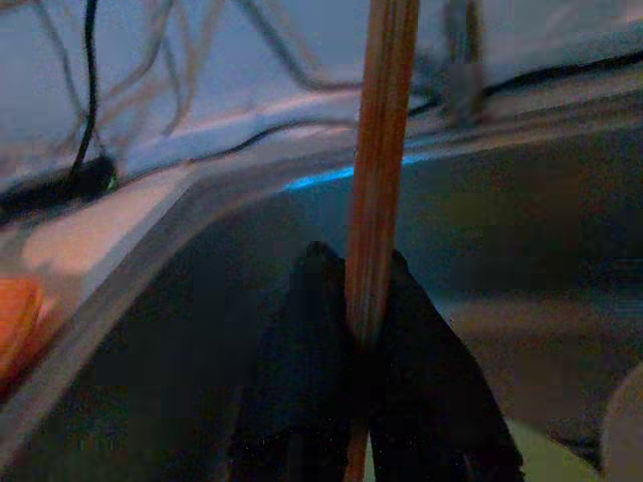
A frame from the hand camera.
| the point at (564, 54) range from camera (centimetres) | 34 |
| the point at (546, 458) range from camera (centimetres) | 27 |
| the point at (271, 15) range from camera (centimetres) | 35 |
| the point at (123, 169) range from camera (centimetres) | 47 |
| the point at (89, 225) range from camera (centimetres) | 39 |
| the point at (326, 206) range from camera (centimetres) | 35 |
